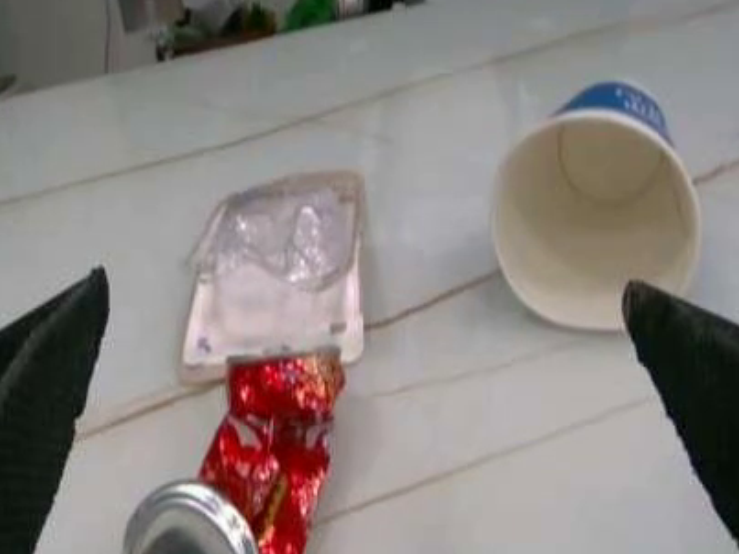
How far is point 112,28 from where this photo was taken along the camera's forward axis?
2.22 metres

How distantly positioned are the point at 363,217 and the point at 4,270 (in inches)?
11.56

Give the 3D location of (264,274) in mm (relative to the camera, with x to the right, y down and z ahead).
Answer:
(-61, -2, 336)

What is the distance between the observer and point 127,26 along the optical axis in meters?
1.74

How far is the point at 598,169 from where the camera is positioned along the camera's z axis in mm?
279

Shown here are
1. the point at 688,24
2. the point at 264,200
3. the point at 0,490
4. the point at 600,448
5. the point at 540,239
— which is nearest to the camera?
the point at 0,490

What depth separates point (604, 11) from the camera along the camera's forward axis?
2.128 ft

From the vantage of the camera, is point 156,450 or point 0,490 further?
point 156,450

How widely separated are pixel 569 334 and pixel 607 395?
3.8 centimetres

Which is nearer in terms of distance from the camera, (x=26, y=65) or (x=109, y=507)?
(x=109, y=507)

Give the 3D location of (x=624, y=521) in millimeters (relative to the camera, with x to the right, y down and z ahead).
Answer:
(88, 64, 219)

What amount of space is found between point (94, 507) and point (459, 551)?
16.8 cm

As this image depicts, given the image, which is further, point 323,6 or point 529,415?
point 323,6

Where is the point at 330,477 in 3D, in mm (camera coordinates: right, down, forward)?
(-18, 65, 259)

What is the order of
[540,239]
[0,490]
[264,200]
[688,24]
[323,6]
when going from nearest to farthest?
[0,490] < [540,239] < [264,200] < [688,24] < [323,6]

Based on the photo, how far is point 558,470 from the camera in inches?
9.46

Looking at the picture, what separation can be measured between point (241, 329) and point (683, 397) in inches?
9.71

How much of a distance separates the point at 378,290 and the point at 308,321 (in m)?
0.06

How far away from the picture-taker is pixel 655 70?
0.51 meters

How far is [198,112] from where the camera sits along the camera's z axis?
644 millimetres

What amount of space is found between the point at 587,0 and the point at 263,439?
59.5 cm

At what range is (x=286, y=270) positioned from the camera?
1.097 ft

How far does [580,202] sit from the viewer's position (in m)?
0.29
